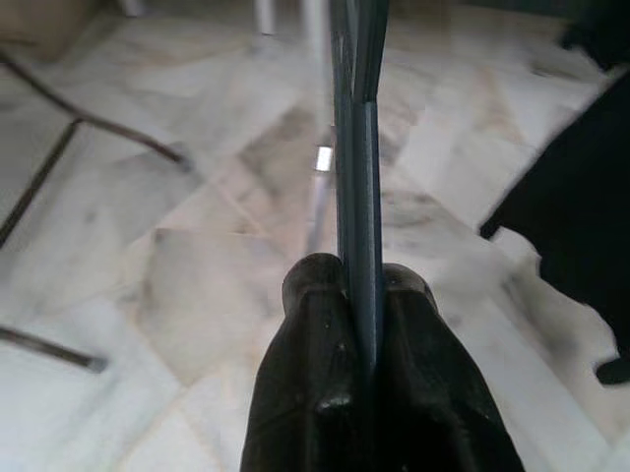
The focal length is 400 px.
What is the distance between the camera and pixel <484, 326>? From the lens, pixel <484, 326> is about 0.803 meters away.
What is the distance between the camera and pixel <101, 285>? From the lens, pixel <101, 285> is about 0.814 meters away.
What is the distance between the camera and pixel <170, 129>? From the lens, pixel <170, 129> is about 1.001 meters away.
What is the distance between the camera and pixel <148, 310>? From the lens, pixel <148, 310> is about 0.792 meters away.
